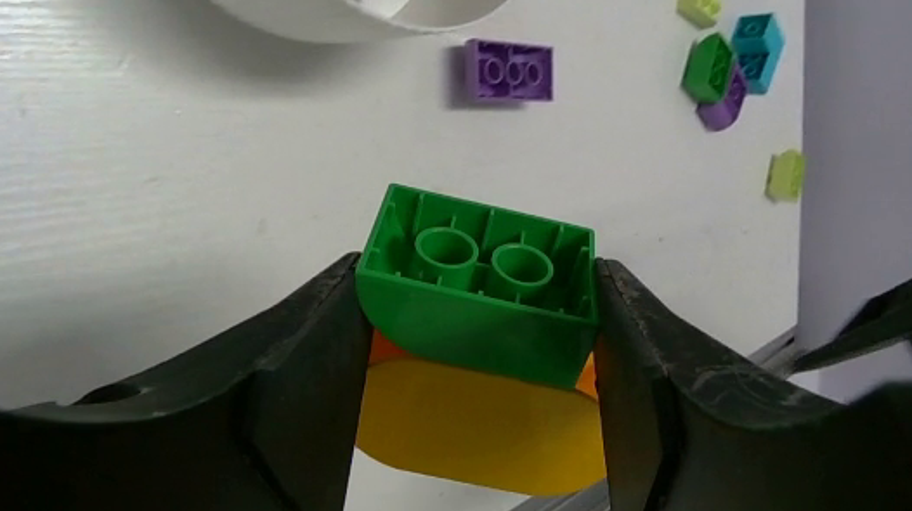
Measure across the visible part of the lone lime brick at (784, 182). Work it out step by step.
Actual size ≈ 5.5 cm
Edges: (782, 202), (788, 149)
Size in pixels = √((788 - 782)² + (202 - 149)²) = 53 px
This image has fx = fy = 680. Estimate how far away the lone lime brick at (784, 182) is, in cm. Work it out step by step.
Depth = focal length × actual size / size in pixels = 680 × 5.5 / 53 = 70.6 cm
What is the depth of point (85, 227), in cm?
24.3
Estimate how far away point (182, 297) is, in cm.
27.0
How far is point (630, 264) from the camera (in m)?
0.513
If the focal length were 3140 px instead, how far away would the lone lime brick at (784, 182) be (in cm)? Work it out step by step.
Depth = focal length × actual size / size in pixels = 3140 × 5.5 / 53 = 325.8 cm
